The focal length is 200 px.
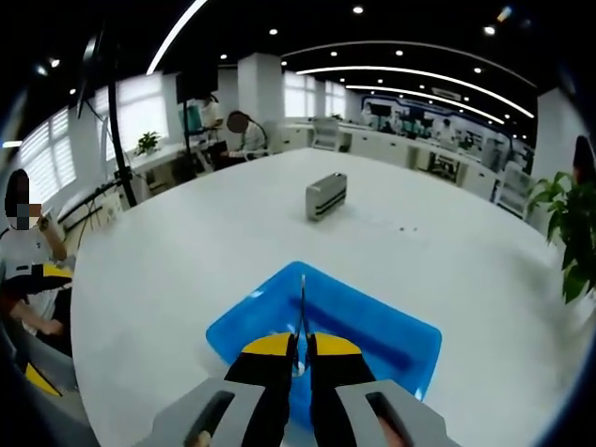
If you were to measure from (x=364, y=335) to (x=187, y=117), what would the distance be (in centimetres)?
191.1

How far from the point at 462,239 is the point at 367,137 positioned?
7.881 feet

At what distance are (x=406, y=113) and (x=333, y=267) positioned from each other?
5979 millimetres

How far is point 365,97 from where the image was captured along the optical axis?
5040mm

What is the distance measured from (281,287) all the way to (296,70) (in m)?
6.113

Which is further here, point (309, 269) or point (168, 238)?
point (168, 238)

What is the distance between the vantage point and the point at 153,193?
106.21 inches

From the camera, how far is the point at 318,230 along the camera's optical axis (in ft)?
1.162

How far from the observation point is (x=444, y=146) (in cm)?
324.4

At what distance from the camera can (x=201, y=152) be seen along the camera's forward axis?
6.432ft

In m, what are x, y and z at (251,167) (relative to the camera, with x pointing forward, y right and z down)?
(0.740, -0.180, -0.219)

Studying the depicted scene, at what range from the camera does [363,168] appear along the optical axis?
0.723m

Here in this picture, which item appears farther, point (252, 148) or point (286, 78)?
point (286, 78)

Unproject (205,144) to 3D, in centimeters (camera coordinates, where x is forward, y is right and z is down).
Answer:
(189.8, -101.2, -88.8)

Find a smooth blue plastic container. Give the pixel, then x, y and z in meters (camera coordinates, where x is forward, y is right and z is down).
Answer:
(392, 337), at (0.151, 0.090, 0.107)

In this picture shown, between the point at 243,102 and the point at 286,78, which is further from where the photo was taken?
the point at 286,78

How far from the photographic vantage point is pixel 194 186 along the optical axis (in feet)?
1.961

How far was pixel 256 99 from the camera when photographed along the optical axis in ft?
11.012
